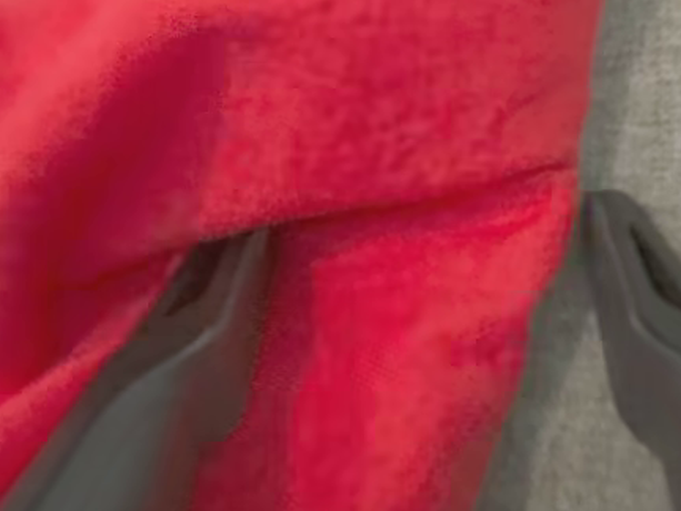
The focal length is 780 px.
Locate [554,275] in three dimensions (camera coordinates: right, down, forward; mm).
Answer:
(26, 2, 95)

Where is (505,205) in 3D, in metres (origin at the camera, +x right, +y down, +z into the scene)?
(0.019, -0.006, 0.087)

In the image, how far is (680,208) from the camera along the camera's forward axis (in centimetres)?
8.8

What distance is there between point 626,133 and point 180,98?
0.174 ft

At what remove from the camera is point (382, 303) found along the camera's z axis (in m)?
0.09

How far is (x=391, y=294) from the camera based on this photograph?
0.09 m

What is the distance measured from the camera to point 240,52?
76 millimetres

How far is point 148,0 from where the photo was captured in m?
0.07

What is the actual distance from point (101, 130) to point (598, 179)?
0.188 ft

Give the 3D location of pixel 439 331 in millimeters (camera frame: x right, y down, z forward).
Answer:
(11, 8, 85)

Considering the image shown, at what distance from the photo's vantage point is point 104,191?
8.2cm

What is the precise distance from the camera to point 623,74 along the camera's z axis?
3.68 inches

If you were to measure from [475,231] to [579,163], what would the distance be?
1.9 cm

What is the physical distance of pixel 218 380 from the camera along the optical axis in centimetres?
8.4

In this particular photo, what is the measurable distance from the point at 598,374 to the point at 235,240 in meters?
0.04

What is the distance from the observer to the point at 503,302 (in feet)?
0.28
